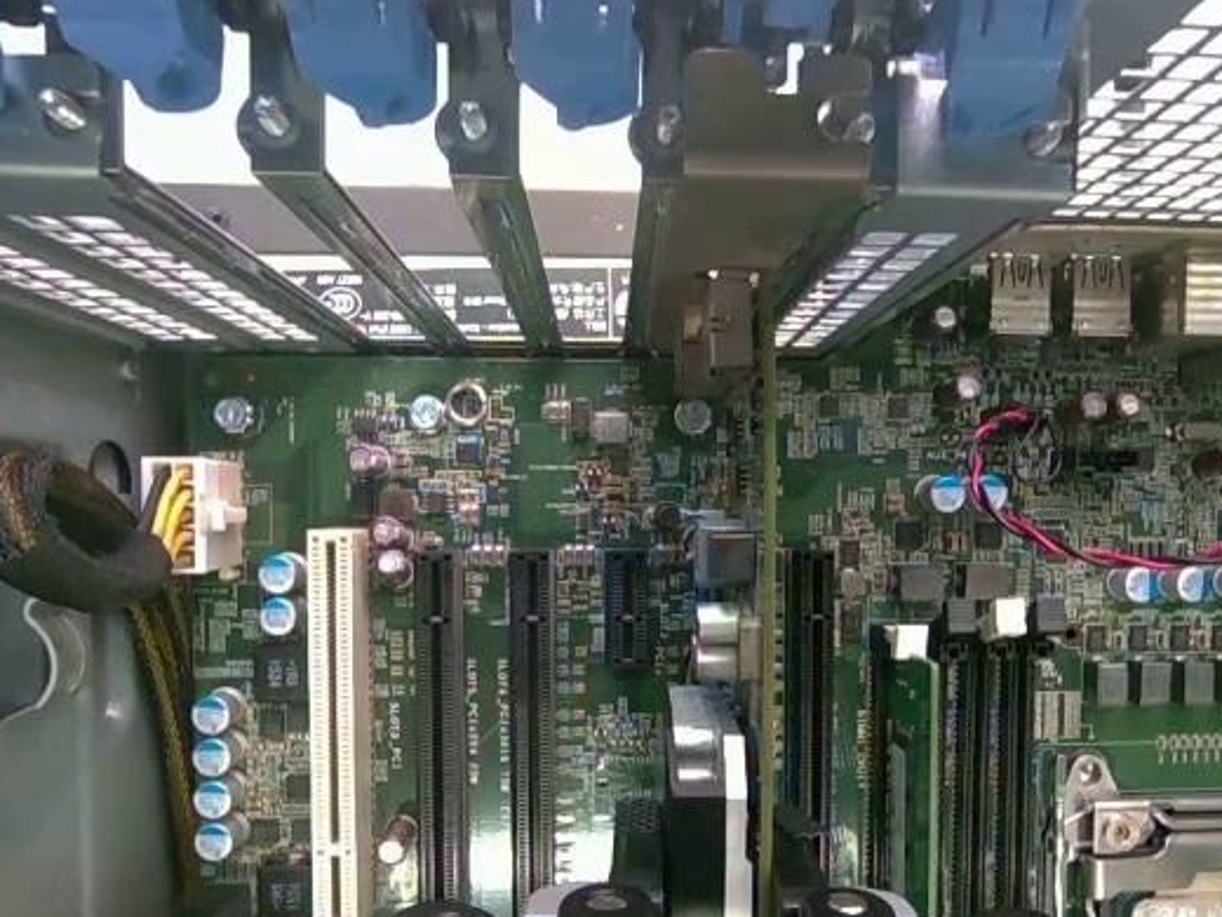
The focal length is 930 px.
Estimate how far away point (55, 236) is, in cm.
11.5
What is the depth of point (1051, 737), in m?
0.214
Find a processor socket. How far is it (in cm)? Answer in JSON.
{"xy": [1199, 871], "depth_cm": 21.3}
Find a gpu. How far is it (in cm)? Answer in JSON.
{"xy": [715, 791], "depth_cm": 13.1}
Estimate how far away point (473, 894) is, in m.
0.206
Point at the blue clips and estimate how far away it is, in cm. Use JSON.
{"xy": [579, 24], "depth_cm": 8.4}
